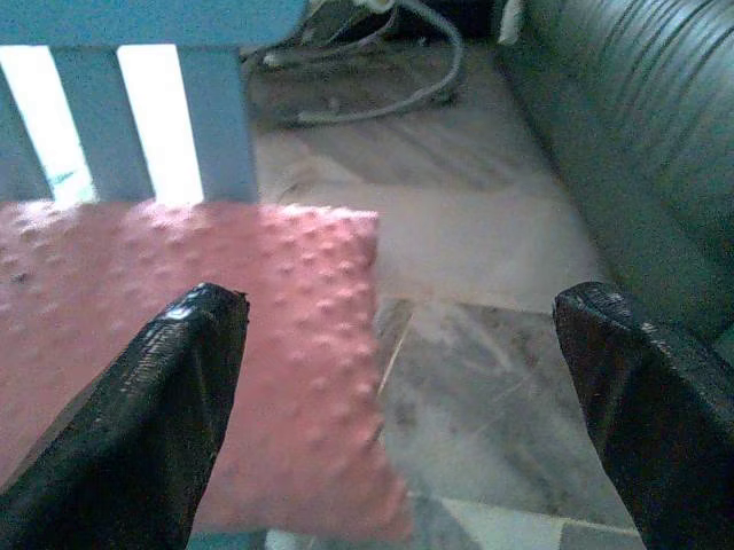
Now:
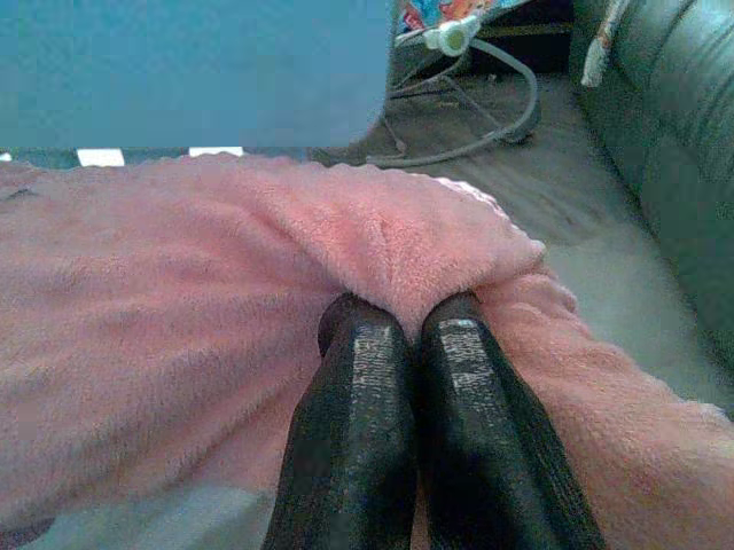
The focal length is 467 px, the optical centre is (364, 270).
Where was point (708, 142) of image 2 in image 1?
[600, 87]
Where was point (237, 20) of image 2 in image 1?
out of view
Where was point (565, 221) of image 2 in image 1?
[487, 171]
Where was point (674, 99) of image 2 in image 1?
[575, 50]
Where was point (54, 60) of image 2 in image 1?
out of view
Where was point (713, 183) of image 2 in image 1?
[604, 123]
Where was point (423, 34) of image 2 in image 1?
out of view
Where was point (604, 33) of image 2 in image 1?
out of view
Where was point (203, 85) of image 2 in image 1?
out of view
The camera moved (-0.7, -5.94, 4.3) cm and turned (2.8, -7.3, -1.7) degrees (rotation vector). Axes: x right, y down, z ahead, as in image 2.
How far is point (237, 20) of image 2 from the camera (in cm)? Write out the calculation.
Same point in image 1: out of view, so can't triangulate
Estimated depth ~ 26.5 cm
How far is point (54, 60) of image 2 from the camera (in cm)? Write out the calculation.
Same point in image 1: out of view, so can't triangulate
Estimated depth ~ 29.0 cm
